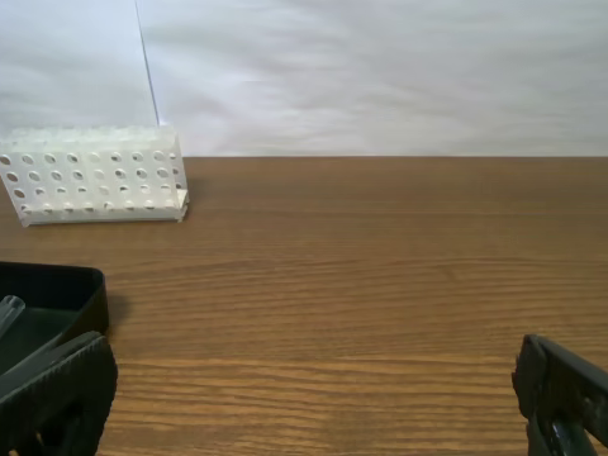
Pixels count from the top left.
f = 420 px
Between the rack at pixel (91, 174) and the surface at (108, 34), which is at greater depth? The surface at (108, 34).
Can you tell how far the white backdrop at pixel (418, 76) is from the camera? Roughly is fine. 56 cm.
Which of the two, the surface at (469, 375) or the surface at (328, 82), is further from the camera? The surface at (328, 82).
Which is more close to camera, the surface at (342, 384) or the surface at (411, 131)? The surface at (342, 384).
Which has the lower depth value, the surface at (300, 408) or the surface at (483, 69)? The surface at (300, 408).
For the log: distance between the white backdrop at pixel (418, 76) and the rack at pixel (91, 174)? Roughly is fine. 43 cm.
